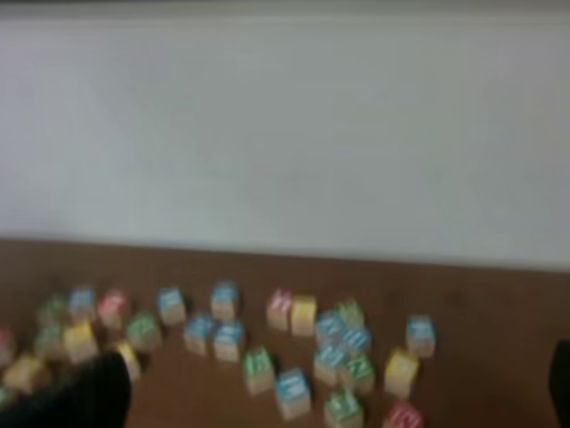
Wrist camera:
* **Image up/down needed from the gripper axis for the wooden block at (404, 423):** down
* **the wooden block at (404, 423) sideways distance from gripper:** right: 2.8 inches
* **the wooden block at (404, 423) camera range:** 16.0 inches
